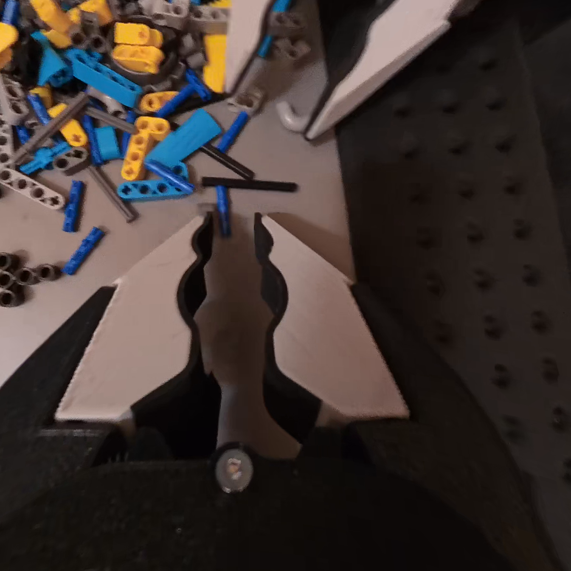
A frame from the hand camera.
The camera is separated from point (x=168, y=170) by one hundred forty-two millimetres.
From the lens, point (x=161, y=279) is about ninety-two millimetres away.
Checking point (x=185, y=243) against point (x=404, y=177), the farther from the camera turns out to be point (x=404, y=177).
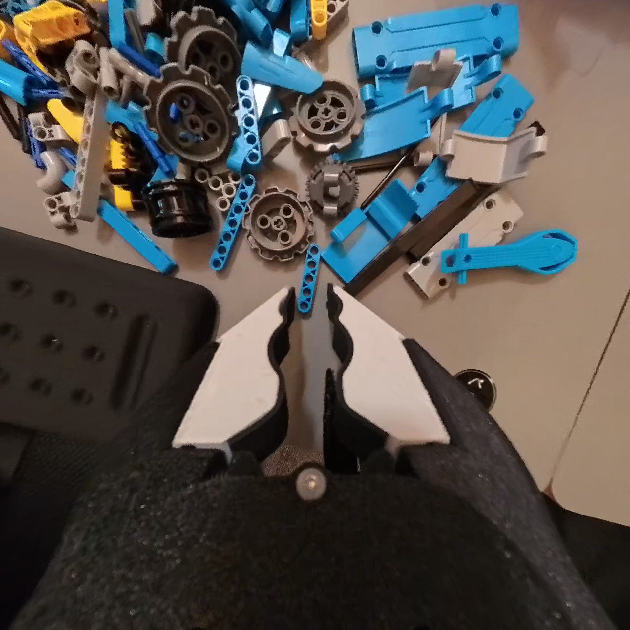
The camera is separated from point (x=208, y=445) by sixty-three millimetres.
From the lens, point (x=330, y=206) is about one hundred forty millimetres away.
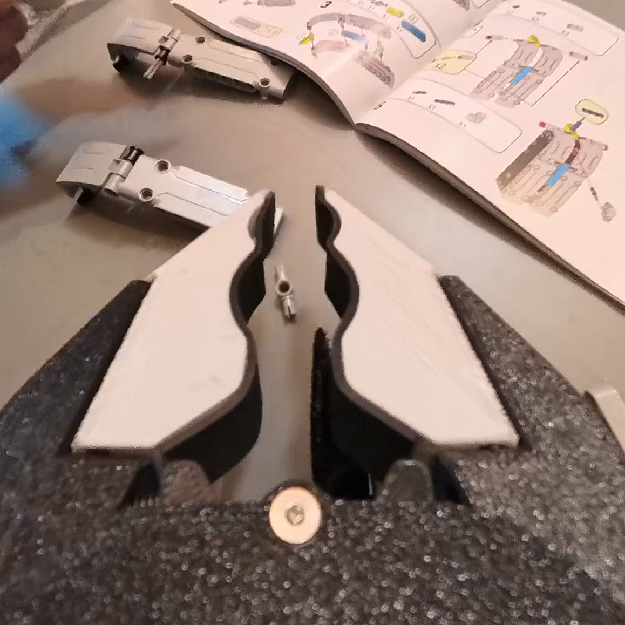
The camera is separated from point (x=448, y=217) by one hundred ninety-four millimetres.
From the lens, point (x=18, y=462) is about sixty-five millimetres away.
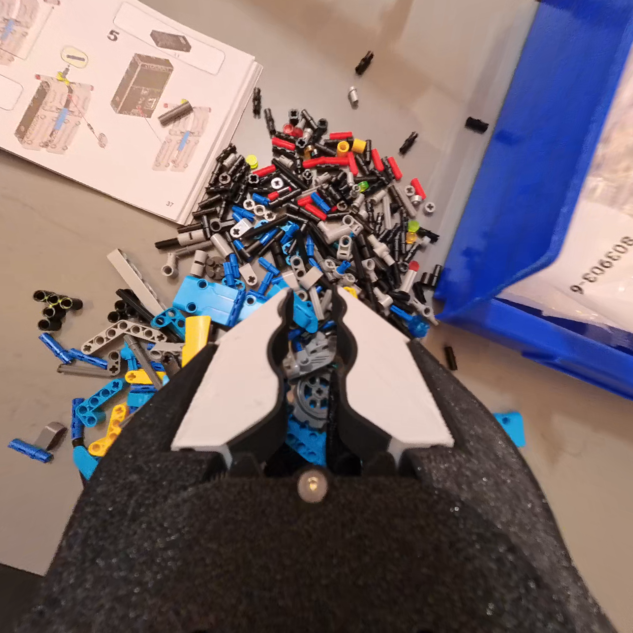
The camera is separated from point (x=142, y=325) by one hundred sixty-six millimetres.
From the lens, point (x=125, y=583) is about forty millimetres away.
